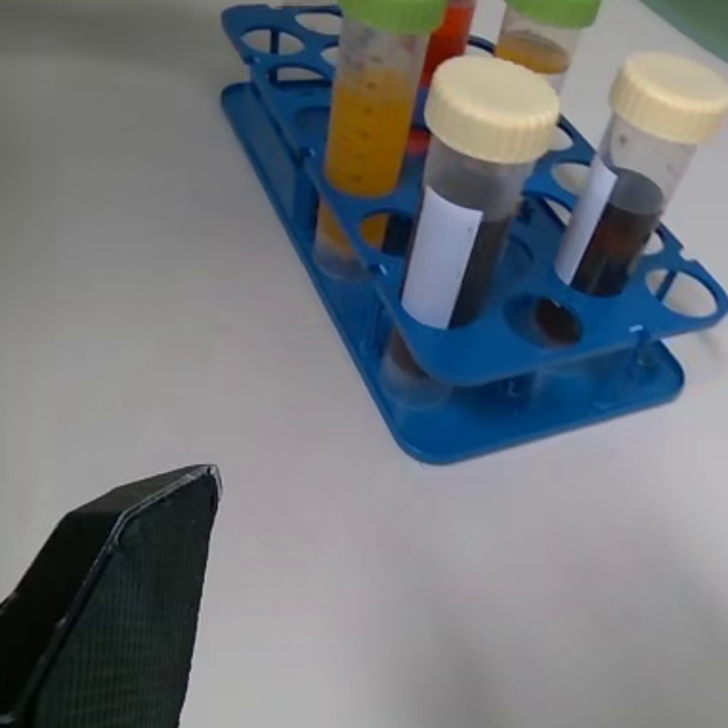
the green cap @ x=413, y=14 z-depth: 22.6cm
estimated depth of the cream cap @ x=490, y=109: 18.6cm
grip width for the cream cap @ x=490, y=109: 3.3cm
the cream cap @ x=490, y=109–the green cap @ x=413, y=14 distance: 6.5cm
